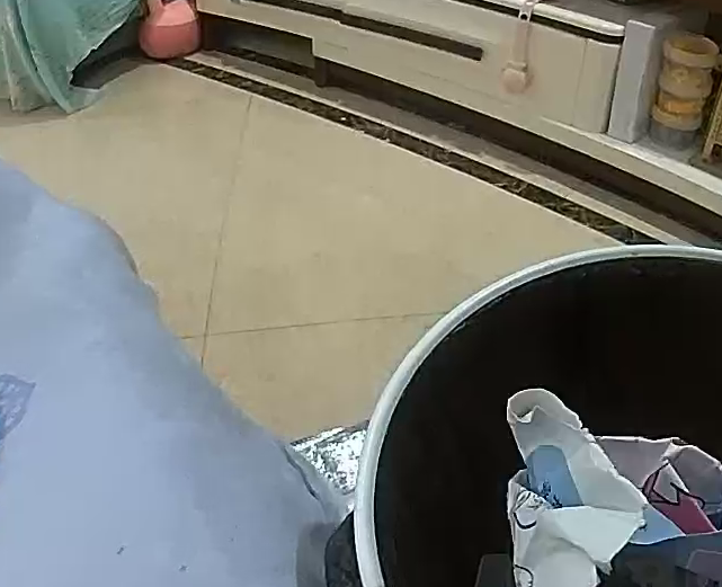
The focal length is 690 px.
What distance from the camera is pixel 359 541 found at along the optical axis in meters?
0.152

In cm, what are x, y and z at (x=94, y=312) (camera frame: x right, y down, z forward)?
(-10.2, 0.4, 25.3)

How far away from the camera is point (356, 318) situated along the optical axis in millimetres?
962

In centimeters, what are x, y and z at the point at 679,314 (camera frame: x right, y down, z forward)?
(11.0, 0.6, 22.6)

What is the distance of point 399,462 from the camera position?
176mm

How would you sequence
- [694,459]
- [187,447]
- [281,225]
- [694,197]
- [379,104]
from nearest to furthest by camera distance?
[694,459] → [187,447] → [694,197] → [281,225] → [379,104]

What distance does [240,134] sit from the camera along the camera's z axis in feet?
4.486

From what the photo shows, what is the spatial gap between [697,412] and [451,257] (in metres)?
0.817

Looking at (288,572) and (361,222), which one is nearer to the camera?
(288,572)

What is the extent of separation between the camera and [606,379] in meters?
0.236

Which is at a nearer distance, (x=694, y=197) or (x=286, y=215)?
(x=694, y=197)

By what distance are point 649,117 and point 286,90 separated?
2.549 feet

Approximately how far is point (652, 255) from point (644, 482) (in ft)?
0.437

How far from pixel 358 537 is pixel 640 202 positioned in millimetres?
1073

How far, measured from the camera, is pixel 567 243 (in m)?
1.043

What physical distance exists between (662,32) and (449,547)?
1017 millimetres

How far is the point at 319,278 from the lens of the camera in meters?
1.030

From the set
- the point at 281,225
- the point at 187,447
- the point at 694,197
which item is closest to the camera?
the point at 187,447

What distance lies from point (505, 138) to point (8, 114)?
1.224 m

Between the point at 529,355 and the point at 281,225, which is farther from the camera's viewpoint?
the point at 281,225

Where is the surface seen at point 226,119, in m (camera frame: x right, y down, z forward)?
(-0.290, -0.361, 1.419)

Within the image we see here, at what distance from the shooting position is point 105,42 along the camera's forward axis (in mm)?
1601

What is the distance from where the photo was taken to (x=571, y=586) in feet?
0.291
